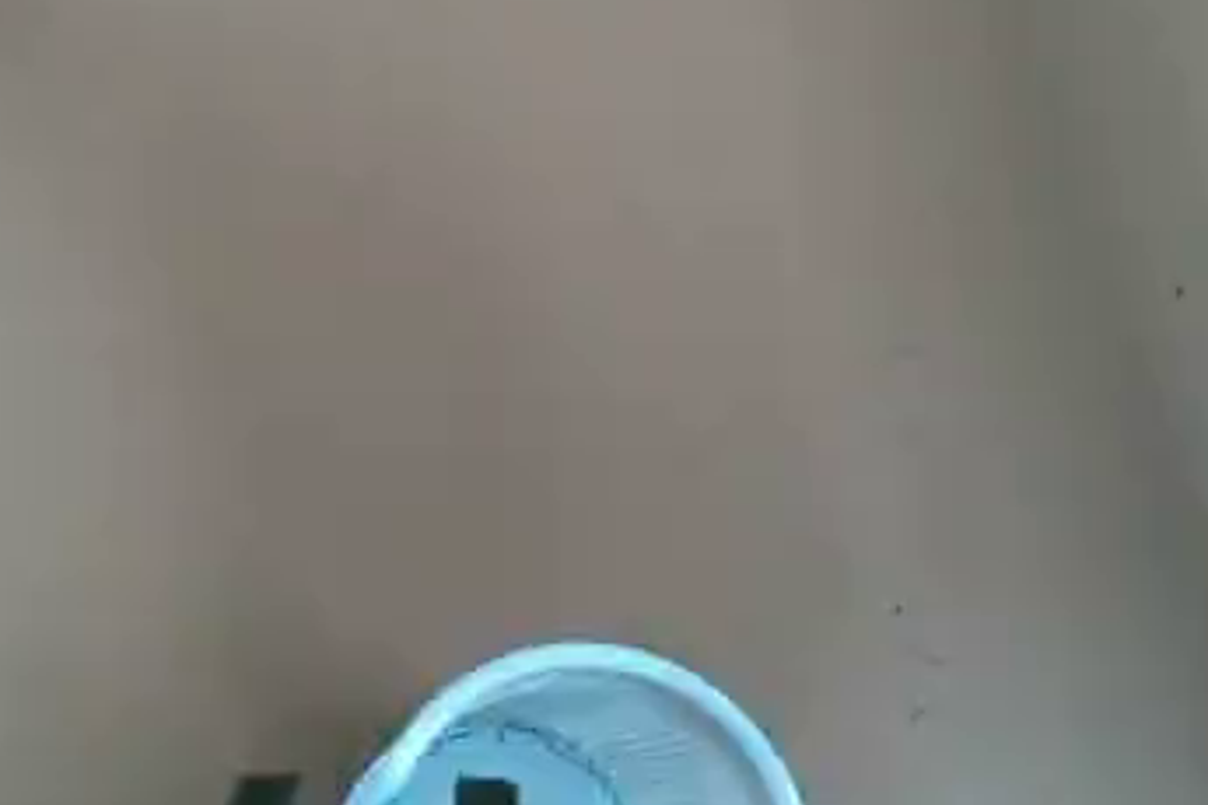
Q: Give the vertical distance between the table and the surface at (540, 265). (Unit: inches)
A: 0.0 in.
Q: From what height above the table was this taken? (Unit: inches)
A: 14.0 in.
